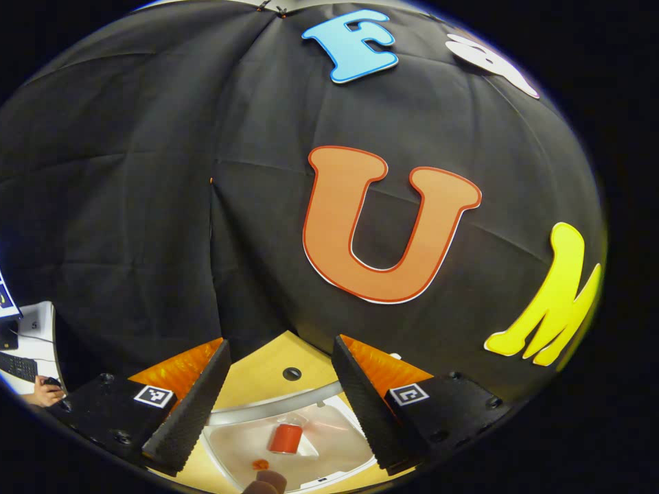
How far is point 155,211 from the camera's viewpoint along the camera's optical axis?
437 millimetres

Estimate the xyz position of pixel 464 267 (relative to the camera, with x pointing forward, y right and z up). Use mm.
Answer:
(324, 234, -36)

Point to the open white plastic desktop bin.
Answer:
(233, 453)

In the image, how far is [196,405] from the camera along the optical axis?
0.06 m

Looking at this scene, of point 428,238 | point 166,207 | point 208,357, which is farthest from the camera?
point 166,207

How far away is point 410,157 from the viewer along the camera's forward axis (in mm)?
340

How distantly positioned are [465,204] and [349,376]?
0.34 metres

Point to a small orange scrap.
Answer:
(261,464)

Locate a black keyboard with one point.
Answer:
(12, 364)

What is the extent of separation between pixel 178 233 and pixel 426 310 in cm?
63.6

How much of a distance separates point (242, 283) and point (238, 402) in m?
0.39

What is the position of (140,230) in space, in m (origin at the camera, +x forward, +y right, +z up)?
(0.426, -0.500, 0.055)

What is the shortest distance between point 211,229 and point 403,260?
501mm

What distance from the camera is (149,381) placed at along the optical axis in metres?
0.06

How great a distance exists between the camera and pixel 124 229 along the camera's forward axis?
1.294 ft

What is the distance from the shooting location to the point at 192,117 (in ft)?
1.30

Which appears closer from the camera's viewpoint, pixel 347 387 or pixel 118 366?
pixel 347 387

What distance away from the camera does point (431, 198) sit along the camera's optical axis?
0.34 meters

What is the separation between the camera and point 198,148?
446 mm

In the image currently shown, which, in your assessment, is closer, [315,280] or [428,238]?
[428,238]
